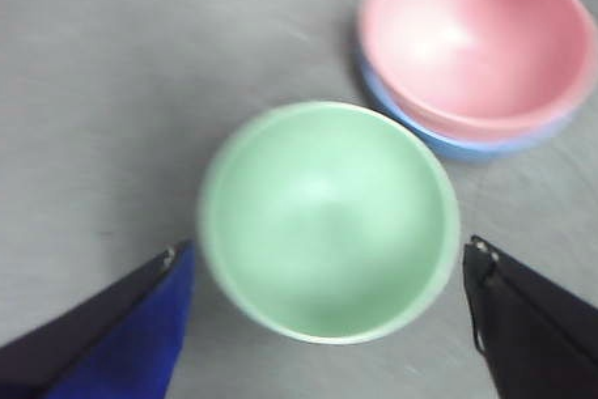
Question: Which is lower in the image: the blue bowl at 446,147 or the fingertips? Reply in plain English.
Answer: In the image, the fingertips appear lower than the blue bowl at 446,147.

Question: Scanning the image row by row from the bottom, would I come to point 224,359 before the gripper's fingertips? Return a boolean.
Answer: True.

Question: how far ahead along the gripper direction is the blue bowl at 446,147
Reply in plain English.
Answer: The approach-axis offset between the TCP and the blue bowl at 446,147 is 25.0 cm.

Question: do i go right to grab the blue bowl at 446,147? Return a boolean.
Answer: True

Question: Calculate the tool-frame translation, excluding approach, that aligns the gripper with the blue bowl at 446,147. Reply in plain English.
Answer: To line the gripper up with the blue bowl at 446,147 in its own frame, it should move 7.7 cm right and 7.1 cm down.

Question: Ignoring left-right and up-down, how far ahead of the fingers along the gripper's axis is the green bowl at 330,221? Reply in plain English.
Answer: The gripper's remaining advance to be level with the green bowl at 330,221 is 26.3 cm.

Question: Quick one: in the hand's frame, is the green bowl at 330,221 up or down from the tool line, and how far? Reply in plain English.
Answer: In gripper coordinates, the vertical correction needed to align with the green bowl at 330,221 is 13.4 cm down.

